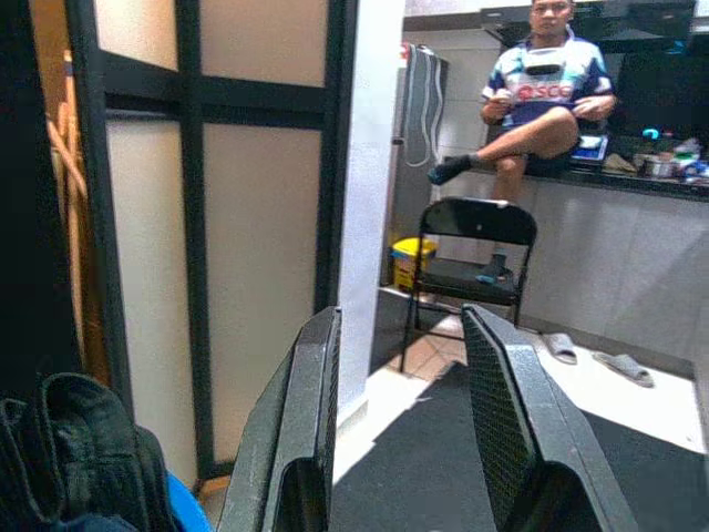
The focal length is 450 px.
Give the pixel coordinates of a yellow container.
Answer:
[410,258]

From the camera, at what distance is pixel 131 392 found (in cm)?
75.6

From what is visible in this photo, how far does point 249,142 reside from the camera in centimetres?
92.1

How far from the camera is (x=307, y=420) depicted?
7.2 centimetres

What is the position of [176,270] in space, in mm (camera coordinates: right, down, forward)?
(-353, 25, 896)

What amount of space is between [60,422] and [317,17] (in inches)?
34.60

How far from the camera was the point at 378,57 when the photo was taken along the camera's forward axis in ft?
3.39

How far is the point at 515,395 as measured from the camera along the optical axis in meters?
0.08

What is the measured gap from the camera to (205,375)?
3.316ft

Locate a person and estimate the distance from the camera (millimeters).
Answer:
(537, 93), 1704 millimeters

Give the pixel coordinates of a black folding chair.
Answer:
[479, 218]

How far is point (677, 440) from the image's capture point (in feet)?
4.56

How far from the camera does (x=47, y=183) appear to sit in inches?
13.39

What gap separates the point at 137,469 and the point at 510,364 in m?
0.23

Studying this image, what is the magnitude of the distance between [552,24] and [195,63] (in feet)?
4.57

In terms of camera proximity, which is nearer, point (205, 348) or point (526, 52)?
point (205, 348)

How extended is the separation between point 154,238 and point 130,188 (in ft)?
0.35

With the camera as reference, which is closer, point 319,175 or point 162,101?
point 162,101

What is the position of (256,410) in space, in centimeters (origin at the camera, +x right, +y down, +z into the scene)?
(-1.8, 2.7, 8.1)

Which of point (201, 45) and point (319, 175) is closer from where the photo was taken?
point (201, 45)
